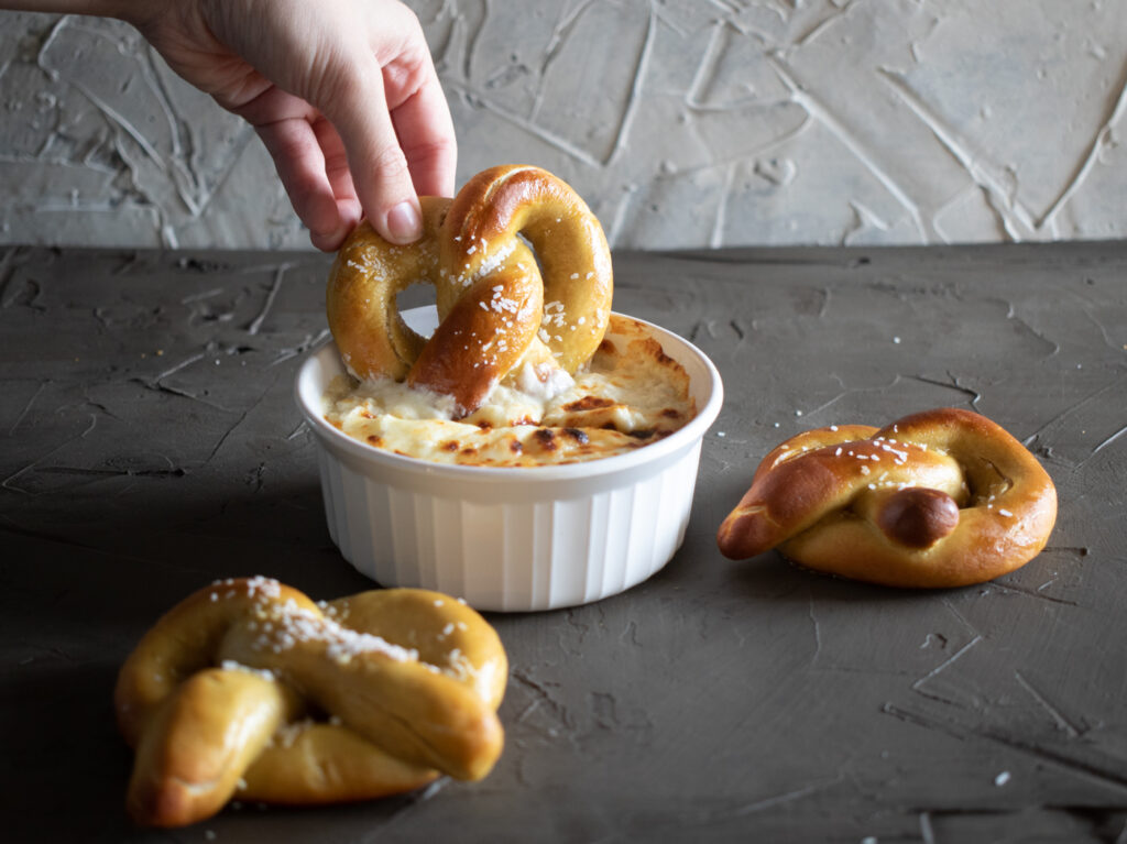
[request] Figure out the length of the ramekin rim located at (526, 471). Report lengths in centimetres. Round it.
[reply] 13 cm
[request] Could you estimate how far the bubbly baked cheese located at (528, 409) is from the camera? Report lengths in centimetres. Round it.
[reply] 60 cm
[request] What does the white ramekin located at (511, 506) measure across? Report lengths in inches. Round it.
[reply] 5 in
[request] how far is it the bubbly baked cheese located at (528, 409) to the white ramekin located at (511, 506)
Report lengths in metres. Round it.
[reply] 0.06 m
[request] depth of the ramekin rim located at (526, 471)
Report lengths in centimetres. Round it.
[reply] 54 cm
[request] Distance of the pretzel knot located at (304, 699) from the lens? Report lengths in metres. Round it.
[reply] 0.49 m
